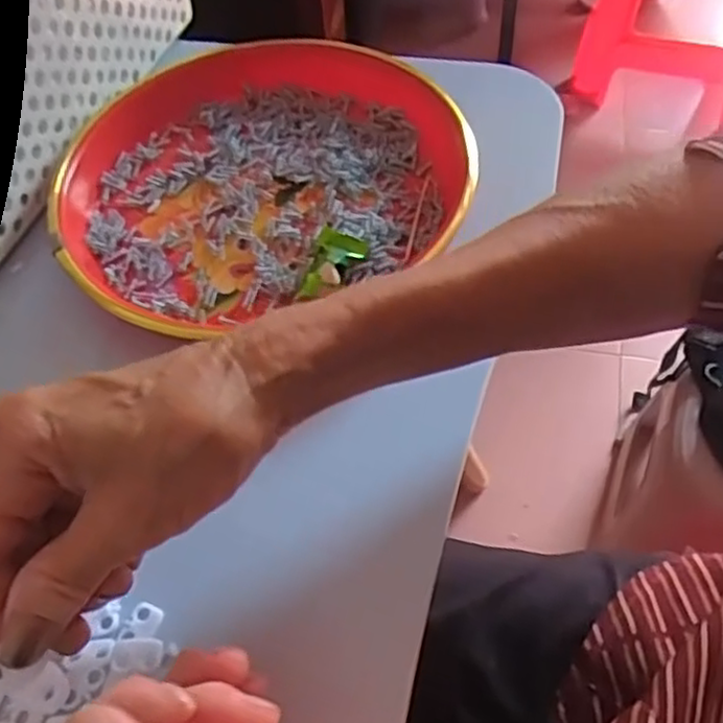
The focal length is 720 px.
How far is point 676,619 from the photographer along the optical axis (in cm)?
38.8

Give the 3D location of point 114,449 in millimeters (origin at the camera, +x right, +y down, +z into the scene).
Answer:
(-71, 25, 208)

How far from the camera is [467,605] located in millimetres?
402

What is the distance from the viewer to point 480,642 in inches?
15.50

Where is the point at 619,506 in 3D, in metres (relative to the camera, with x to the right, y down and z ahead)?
(0.308, 0.173, 0.863)

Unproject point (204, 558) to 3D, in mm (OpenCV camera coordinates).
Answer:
(-62, 78, 285)

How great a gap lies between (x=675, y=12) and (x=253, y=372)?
2.01 meters

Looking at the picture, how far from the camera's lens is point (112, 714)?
0.630 feet

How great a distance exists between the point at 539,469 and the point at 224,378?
857 millimetres

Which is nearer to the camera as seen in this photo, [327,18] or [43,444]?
[43,444]

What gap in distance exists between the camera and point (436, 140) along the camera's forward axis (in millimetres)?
397

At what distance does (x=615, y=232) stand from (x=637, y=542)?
0.65 metres

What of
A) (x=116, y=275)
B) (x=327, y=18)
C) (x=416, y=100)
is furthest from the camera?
(x=327, y=18)

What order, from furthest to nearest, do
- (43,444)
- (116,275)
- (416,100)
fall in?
1. (416,100)
2. (116,275)
3. (43,444)

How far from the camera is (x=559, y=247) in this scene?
0.814 ft

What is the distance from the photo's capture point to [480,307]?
25.0cm

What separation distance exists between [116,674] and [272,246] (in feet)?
0.69

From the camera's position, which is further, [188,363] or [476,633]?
[476,633]

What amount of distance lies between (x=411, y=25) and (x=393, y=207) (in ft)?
5.61

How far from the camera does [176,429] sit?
0.689 feet

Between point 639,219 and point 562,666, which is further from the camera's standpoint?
point 562,666

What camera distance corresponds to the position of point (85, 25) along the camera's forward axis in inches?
15.46

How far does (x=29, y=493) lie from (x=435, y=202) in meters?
0.25
